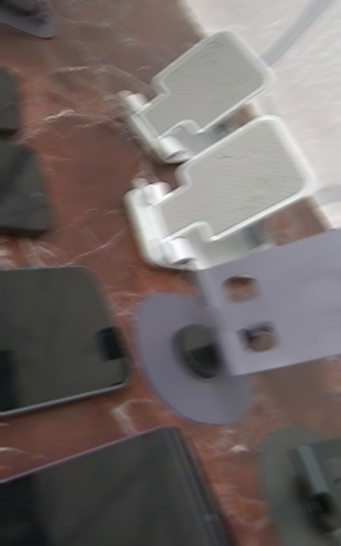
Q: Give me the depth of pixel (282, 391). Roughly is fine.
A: Approx. 33 centimeters
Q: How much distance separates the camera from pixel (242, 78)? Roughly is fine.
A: Approx. 36 centimeters
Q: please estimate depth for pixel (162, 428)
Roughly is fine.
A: Approx. 24 centimeters
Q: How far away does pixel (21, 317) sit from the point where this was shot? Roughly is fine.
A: Approx. 22 centimeters
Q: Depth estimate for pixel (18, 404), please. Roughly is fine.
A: Approx. 20 centimeters
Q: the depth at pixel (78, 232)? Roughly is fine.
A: Approx. 29 centimeters
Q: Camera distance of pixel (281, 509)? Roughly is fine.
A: Approx. 27 centimeters
